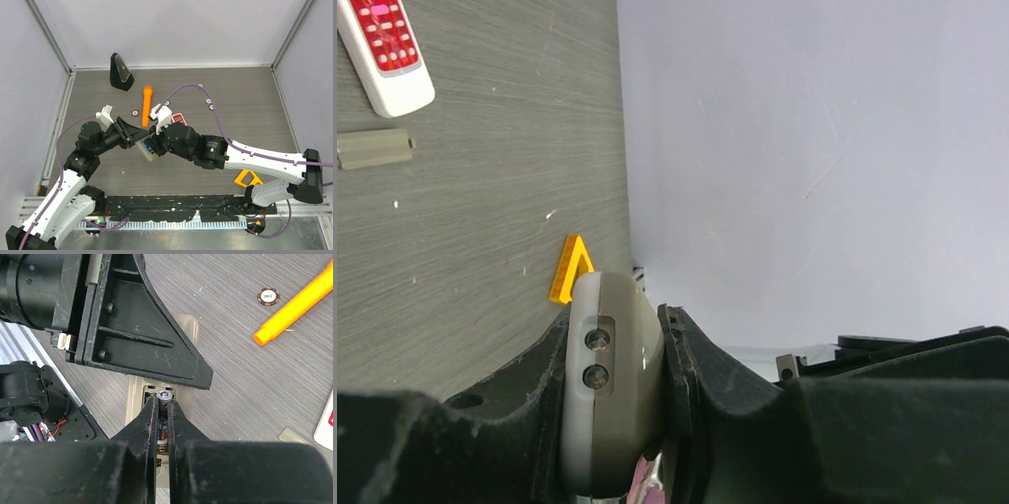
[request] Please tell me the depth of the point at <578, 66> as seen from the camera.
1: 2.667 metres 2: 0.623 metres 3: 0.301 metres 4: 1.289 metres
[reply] 2
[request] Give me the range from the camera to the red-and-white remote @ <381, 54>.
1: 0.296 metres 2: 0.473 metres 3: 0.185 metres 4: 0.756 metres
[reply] 1
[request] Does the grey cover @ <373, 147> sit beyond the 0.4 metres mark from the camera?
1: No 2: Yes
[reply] 1
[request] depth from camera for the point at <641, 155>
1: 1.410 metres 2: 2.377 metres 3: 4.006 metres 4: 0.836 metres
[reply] 4
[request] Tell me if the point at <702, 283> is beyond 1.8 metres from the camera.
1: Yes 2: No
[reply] 2
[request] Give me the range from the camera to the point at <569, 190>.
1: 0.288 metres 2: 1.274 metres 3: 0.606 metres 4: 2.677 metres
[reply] 3
